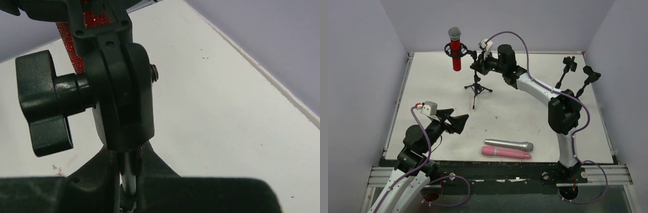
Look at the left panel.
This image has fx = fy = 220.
Within 30 mm, is the end effector aimed at the clip mount at (98, 4)? Return a boolean.
false

What forward distance along the gripper's pointing direction separates the fingertips from the clip mount at (98, 4) (mm)? A rough figure will do.
55 mm

